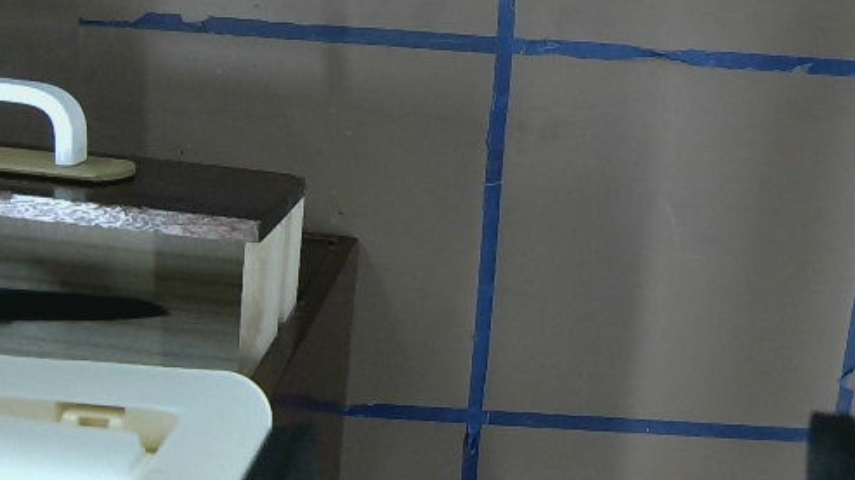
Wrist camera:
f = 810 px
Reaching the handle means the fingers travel 0.21 m to the left, 0.05 m up and 0.21 m forward.
